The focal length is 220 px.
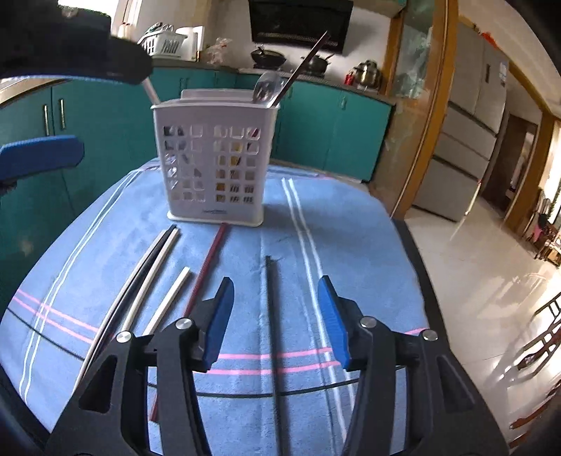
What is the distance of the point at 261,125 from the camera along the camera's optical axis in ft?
0.676

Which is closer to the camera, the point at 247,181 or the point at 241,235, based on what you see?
the point at 247,181

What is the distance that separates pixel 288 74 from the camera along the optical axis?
135.6 centimetres

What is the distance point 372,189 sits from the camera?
1691 mm

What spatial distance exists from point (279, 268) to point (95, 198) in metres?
0.758

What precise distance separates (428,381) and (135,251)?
0.286m

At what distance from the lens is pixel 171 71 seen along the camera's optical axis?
73.3 cm

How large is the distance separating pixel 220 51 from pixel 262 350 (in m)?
1.833

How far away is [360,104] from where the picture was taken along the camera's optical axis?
139.6 centimetres

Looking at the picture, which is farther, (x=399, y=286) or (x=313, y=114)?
(x=313, y=114)

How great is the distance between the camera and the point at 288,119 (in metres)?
1.584

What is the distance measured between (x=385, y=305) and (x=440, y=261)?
52.42 inches

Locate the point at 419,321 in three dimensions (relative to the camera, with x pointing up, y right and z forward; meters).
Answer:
(-0.109, 0.166, 0.196)

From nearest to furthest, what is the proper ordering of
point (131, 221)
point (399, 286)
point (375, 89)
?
point (399, 286) < point (131, 221) < point (375, 89)

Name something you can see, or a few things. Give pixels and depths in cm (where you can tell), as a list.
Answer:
- fridge (470, 123)
- metal spoon (267, 87): 21.9 cm
- tiled floor (491, 262)
- white perforated utensil holder (215, 172): 24.1 cm
- dark red chopstick (305, 66)
- blue cloth (350, 224): 32.8 cm

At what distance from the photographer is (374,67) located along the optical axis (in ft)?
4.712

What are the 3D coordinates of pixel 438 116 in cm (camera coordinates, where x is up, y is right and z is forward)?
(65.8, 94.7, 87.6)

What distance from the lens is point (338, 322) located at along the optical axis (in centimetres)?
7.9
